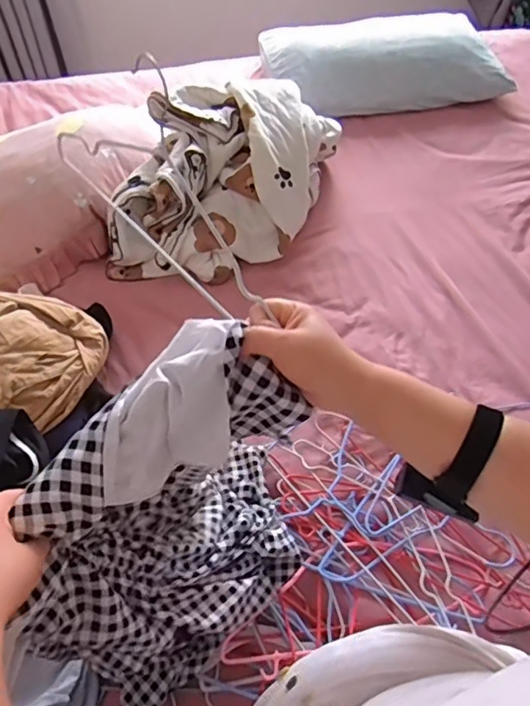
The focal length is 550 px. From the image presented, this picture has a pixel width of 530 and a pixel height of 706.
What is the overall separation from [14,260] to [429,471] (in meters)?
1.059

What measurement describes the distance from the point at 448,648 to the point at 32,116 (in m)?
1.705

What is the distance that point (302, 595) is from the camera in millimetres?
852

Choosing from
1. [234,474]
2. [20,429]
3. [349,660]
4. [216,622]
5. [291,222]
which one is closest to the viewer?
[349,660]

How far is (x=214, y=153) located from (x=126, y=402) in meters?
0.923

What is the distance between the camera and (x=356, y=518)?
889 mm

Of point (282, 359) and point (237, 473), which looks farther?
point (237, 473)

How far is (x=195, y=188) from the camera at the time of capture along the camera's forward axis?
1192 mm

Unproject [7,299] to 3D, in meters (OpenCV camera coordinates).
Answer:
(-0.440, -0.092, 0.934)

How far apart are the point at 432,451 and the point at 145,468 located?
240 mm

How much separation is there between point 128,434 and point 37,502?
0.091 meters

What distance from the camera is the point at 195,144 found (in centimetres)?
120.6

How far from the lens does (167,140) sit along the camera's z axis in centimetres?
124.1

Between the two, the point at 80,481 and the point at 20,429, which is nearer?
the point at 80,481

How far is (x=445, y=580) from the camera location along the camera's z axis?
32.29 inches

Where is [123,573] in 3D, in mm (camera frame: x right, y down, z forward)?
(-156, 243, 603)

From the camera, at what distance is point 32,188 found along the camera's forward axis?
3.861ft

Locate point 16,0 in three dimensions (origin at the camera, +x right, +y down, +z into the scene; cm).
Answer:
(-98.1, -139.3, 215.9)

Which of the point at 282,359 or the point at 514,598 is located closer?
the point at 282,359

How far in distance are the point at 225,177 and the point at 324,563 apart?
0.846m

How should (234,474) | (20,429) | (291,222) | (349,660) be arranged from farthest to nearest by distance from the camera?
(291,222) → (234,474) → (20,429) → (349,660)

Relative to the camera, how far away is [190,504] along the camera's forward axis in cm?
78.4

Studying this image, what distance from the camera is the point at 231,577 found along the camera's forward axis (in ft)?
2.359
